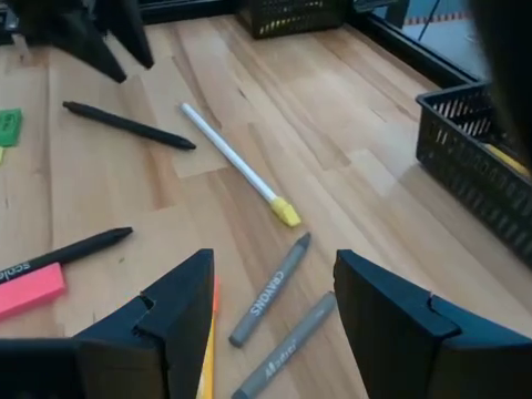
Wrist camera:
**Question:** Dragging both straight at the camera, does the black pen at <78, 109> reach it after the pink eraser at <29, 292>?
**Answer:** yes

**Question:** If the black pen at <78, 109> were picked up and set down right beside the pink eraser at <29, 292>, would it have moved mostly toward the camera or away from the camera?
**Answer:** toward the camera

